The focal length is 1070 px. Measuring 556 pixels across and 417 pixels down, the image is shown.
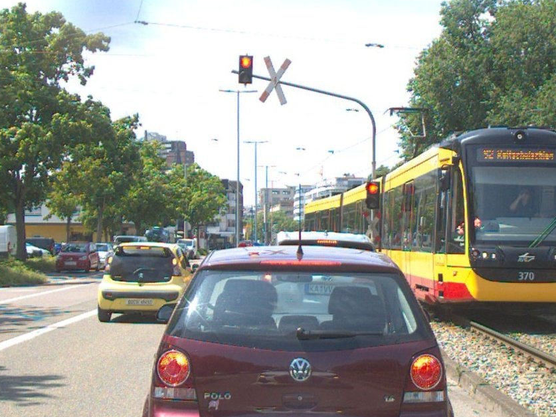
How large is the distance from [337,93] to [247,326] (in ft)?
82.1

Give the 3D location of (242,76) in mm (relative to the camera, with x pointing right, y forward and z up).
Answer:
(-995, 29839, 3499)

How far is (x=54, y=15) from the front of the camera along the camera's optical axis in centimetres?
5034

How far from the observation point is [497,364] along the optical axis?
45.5 ft

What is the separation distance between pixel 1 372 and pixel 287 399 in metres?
8.04

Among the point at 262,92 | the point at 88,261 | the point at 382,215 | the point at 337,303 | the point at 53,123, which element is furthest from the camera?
the point at 88,261

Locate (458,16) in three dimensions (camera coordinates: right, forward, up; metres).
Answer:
(12.22, 72.87, 12.37)

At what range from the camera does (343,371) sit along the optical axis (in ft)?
16.8

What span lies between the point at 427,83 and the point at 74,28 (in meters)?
30.3

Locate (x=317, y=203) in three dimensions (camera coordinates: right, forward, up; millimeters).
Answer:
(1832, 49474, 229)

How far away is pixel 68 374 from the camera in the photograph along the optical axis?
12.1 m

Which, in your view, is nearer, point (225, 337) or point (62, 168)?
point (225, 337)

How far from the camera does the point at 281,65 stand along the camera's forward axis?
29750 millimetres

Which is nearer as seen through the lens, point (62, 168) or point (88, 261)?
point (88, 261)

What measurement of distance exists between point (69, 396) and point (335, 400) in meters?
6.07

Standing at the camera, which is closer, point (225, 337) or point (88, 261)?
point (225, 337)

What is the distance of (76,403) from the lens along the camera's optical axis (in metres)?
10.0

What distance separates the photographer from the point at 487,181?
20.2 meters

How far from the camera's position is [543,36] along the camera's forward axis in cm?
6978

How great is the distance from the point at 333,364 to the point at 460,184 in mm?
15271

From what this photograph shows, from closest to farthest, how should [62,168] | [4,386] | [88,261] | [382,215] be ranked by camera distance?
[4,386], [382,215], [88,261], [62,168]

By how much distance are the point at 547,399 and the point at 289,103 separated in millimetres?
20099

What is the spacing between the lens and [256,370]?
5.14m
